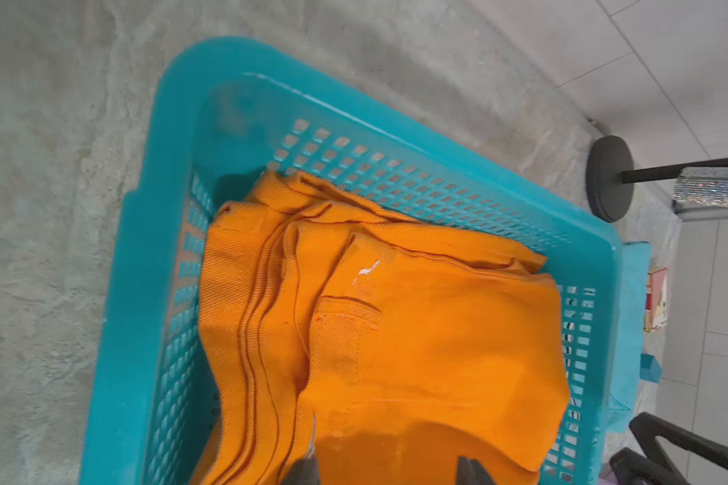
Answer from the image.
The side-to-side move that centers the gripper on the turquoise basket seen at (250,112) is 2.5 in to the left.
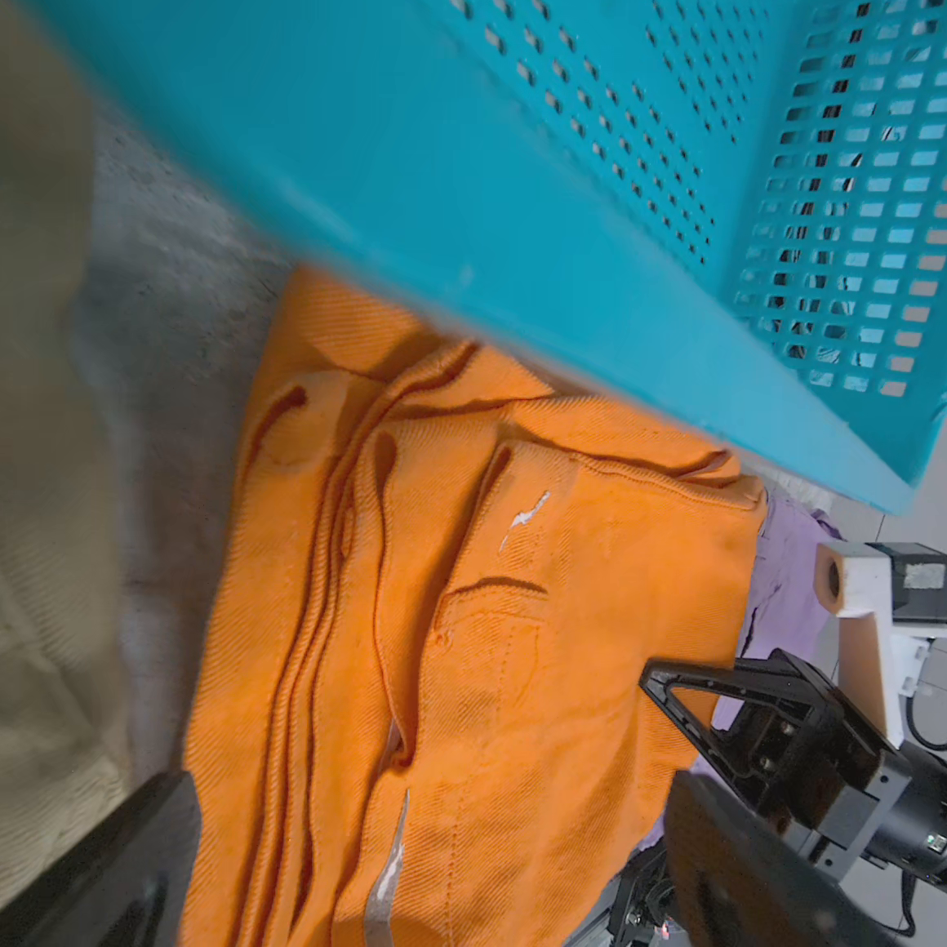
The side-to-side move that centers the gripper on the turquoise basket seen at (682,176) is 3.9 in to the right.
